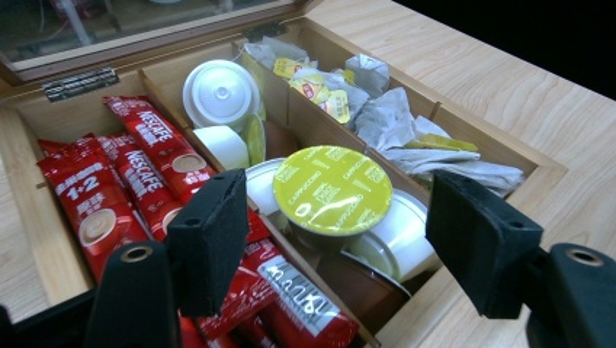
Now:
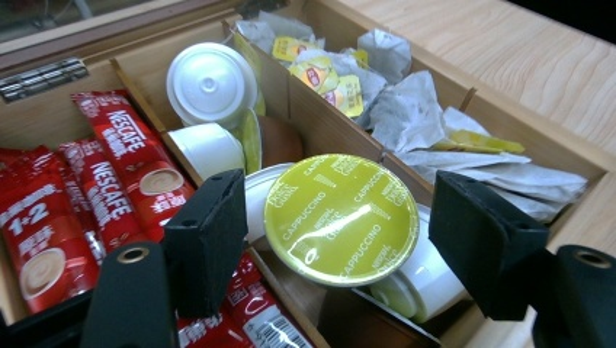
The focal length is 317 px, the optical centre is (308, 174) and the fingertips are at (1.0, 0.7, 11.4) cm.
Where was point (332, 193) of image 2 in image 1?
[326, 172]
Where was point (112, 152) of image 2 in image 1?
[145, 142]
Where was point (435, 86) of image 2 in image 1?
[408, 99]
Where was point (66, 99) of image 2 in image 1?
[98, 101]
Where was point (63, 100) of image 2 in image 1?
[96, 102]
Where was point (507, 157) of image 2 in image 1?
[462, 152]
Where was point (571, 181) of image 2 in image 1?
[511, 172]
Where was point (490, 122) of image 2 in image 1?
[452, 128]
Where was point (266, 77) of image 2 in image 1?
[268, 90]
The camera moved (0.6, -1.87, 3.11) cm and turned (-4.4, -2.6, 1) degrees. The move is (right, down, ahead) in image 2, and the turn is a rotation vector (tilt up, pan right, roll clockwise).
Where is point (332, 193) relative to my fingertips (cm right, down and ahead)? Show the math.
In image 1: (326, 172)
Lens distortion: small
With the camera's turn undone = (326, 172) rotated by (4.4, 2.6, -1) degrees = (340, 147)
Disparity in y = 147 - 193 = -46 px
Pixels from centre = 147 - 174 = -27 px
Depth = (focal length * move down - pixels from centre * move ahead) / disparity = (317 * (-1.87) - (-27) * 3.11) / (-46) = (-592.79 - (-83.97)) / (-46) = -508.82 / (-46) = 11.1 cm
Right of the camera = (x - centre x) * depth / focal length = (332 - 308) * 11.1 / 317 = 0.8 cm
Down from the camera = (y - centre y) * depth / focal length = (193 - 174) * 11.1 / 317 = 0.7 cm
Offset = (right, down, depth) - fingertips = (0.8, 0.7, 11.1) - (1.0, 0.7, 11.4) = (-0.2, 0.0, -0.3) cm
Between the fingers? yes
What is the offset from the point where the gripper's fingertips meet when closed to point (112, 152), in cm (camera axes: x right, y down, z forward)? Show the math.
In image 1: (145, 142)
Lens distortion: small
With the camera's turn undone = (145, 142) rotated by (4.4, 2.6, -1) degrees = (160, 121)
Disparity in x = 160 - 112 = 48 px
Pixels from centre = 160 - 308 = -148 px
Depth = (focal length * move right - pixels from centre * move ahead) / disparity = (317 * 0.6 - (-148) * 3.11) / 48 = (190.2 - (-460.28)) / 48 = 650.48 / 48 = 13.6 cm
Right of the camera = (x - centre x) * depth / focal length = (112 - 308) * 13.6 / 317 = -8.4 cm
Down from the camera = (y - centre y) * depth / focal length = (152 - 174) * 13.6 / 317 = -0.9 cm
Offset = (right, down, depth) - fingertips = (-8.4, -0.9, 13.6) - (1.0, 0.7, 11.4) = (-9.4, -1.6, 2.2) cm
Between the fingers? no
